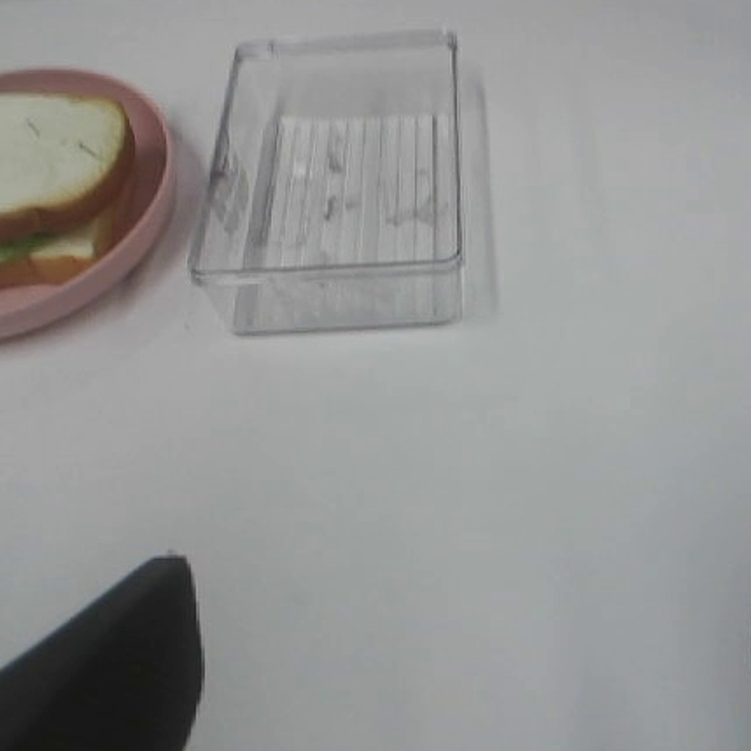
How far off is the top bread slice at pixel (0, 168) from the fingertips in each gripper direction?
Left by 23.4 centimeters, then up by 0.9 centimeters, then forward by 37.5 centimeters
